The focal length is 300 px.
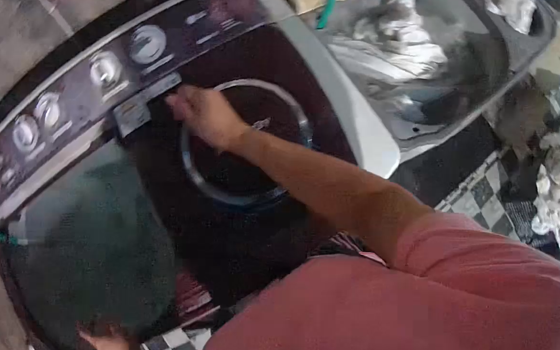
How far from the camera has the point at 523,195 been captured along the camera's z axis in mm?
1358

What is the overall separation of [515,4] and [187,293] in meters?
1.113

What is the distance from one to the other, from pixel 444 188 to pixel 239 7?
1.466m

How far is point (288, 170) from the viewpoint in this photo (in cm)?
39.2

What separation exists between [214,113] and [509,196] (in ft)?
5.894

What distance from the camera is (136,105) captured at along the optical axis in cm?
45.9

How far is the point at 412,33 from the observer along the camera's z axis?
624mm

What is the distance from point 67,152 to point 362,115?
0.589 metres

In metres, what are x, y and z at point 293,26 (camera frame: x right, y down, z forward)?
(0.022, -0.287, 0.519)

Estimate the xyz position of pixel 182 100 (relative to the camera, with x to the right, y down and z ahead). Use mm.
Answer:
(-141, -102, 396)

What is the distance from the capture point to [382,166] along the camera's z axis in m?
0.482

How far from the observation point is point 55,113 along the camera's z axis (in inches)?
16.16

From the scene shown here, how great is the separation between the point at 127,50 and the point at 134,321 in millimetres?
521

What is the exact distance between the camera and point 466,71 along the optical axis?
0.700 meters

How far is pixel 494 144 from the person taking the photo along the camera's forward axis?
56.15 inches

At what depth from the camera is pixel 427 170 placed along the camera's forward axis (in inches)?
57.99

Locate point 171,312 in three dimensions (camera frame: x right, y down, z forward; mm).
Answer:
(-202, 259, 478)
